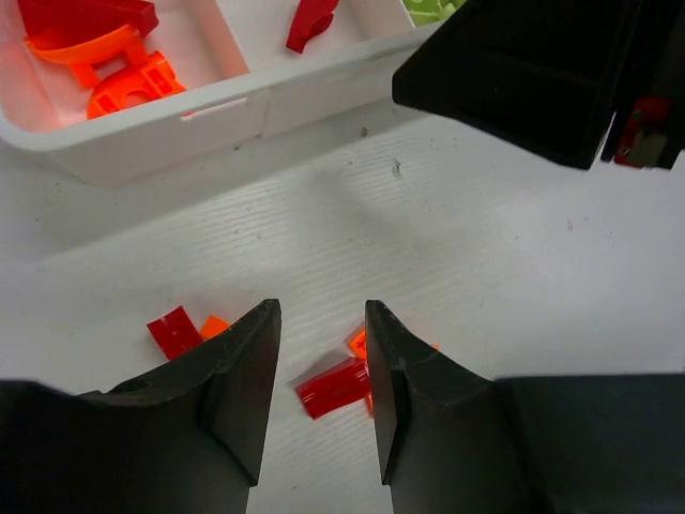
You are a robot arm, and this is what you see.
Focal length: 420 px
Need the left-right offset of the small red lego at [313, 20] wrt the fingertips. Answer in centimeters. Taken left-right from the claw, the small red lego at [313, 20] is located 1.0 cm to the left.
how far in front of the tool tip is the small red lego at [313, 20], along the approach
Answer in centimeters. Along the tool axis, the small red lego at [313, 20] sits beyond the tool tip by 15.1 cm.
